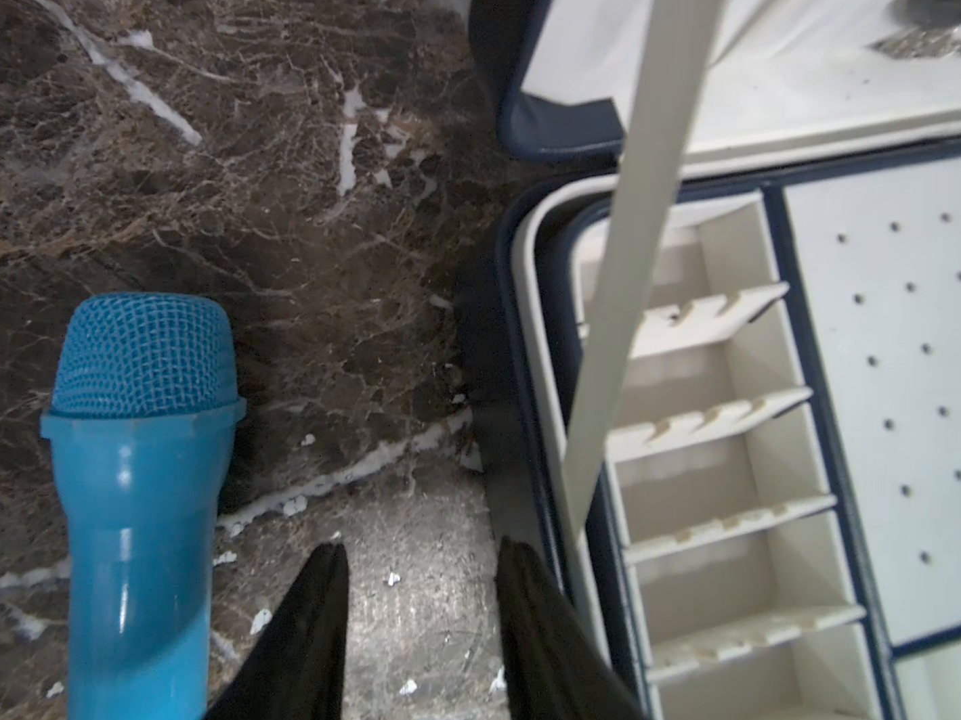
Is the blue toy microphone at 137,423 beyond where the jaws end up after a 1 centimetre advance along their pointing direction? (Y/N) Y
sideways move needed to align with the blue toy microphone at 137,423? No need to be exact. Write numbers in words. Left: seven centimetres
To line the tool tip up with the blue toy microphone at 137,423, do you move up or down in the image? Up
